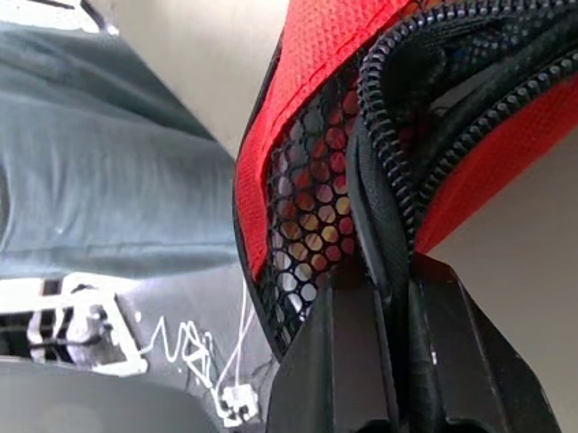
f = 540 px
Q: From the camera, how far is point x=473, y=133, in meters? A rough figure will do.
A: ~0.08 meters
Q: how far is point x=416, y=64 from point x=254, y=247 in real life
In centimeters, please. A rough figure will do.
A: ~5 centimeters
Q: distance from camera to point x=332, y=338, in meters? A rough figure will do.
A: ~0.07 meters
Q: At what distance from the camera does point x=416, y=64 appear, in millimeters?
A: ~86 millimeters
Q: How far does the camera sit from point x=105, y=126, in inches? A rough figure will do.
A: ~25 inches
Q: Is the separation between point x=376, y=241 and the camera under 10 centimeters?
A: yes
